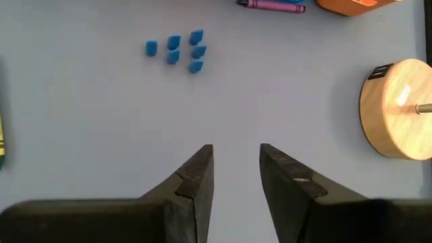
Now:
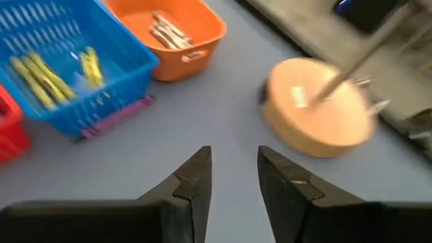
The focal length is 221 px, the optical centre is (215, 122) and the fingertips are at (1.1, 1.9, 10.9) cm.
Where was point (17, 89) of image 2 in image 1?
out of view
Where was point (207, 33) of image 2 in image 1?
out of view
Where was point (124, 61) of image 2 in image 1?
out of view
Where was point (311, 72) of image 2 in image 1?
[429, 83]
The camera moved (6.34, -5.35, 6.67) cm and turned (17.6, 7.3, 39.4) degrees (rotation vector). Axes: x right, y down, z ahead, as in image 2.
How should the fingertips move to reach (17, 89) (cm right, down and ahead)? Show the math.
Same point in image 1: out of view, so can't triangulate
Depth ≈ 16.5 cm
Right of the camera ≈ -15.0 cm
Down from the camera ≈ -2.5 cm
From the fingertips = (right, down, depth) - fingertips = (-15.0, -2.5, 16.5) - (1.1, 1.9, 10.9) = (-16.1, -4.4, 5.6) cm
Would the fingertips close on that exact spot? no
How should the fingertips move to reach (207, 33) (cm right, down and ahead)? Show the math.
Same point in image 1: out of view, so can't triangulate
Depth ≈ 29.3 cm
Right of the camera = (x - centre x) × depth / focal length = (207 - 215) × 29.3 / 221 = -1.1 cm
Down from the camera = (y - centre y) × depth / focal length = (33 - 122) × 29.3 / 221 = -11.8 cm
From the fingertips = (right, down, depth) - fingertips = (-1.1, -11.8, 29.3) - (1.1, 1.9, 10.9) = (-2.2, -13.7, 18.4) cm
Would the fingertips close on that exact spot? no
